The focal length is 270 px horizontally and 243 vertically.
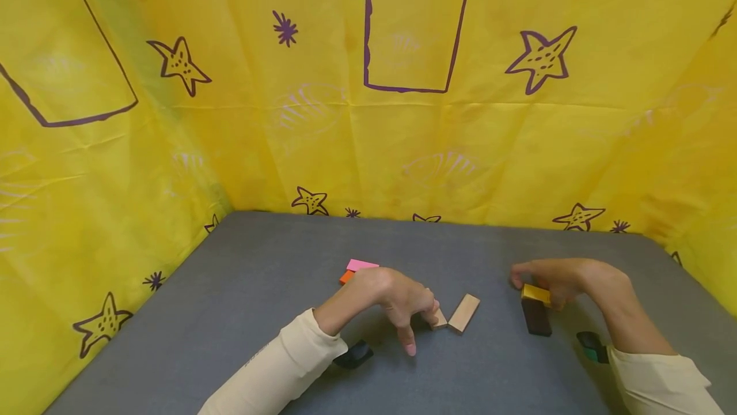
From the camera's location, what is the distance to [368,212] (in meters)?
0.678

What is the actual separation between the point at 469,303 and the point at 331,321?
260 millimetres

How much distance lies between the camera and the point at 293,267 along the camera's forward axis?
1.786ft

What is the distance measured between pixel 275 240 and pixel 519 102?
58.1 centimetres

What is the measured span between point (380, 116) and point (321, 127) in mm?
125

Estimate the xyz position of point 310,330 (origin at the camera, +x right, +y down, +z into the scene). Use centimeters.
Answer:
(-7.3, 16.1, 31.3)

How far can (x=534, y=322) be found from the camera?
1.423 feet

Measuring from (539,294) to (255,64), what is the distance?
0.667 meters

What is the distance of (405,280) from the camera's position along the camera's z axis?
1.146 ft

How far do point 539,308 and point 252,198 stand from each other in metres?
0.677

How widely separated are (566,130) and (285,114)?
53.4cm

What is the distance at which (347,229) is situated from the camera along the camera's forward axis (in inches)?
25.40

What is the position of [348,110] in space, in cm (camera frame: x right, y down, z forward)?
(-4.6, -20.2, 50.9)

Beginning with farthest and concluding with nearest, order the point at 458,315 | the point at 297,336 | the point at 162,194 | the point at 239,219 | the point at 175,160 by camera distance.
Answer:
the point at 239,219 → the point at 175,160 → the point at 162,194 → the point at 458,315 → the point at 297,336

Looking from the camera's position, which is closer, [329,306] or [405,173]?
[329,306]

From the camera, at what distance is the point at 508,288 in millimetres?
495

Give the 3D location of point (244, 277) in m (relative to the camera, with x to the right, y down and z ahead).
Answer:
(-0.252, 0.156, 0.525)

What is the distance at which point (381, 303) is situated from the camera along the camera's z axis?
32.7 cm

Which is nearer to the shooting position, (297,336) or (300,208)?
(297,336)

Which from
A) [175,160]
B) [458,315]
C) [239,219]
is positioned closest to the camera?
[458,315]

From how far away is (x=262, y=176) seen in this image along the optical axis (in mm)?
632

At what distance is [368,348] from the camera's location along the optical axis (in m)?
0.354
